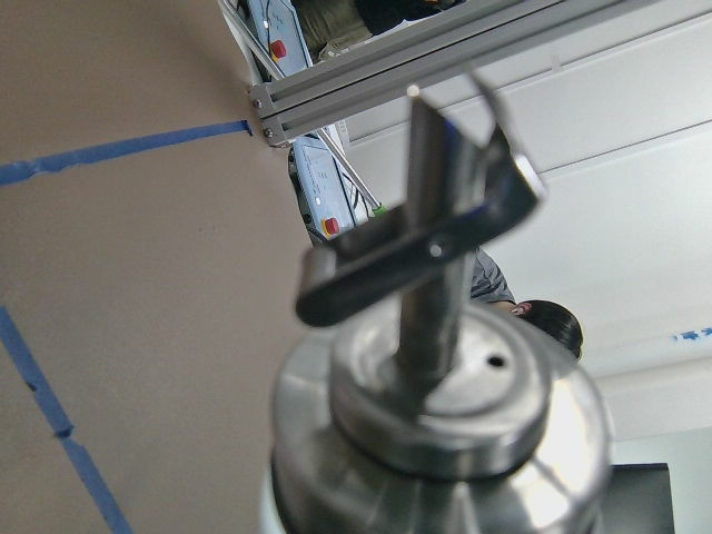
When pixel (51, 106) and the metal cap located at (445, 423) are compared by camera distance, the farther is pixel (51, 106).
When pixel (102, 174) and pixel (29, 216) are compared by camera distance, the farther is pixel (102, 174).
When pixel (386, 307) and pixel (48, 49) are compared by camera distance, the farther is pixel (48, 49).
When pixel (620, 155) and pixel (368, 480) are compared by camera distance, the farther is pixel (620, 155).
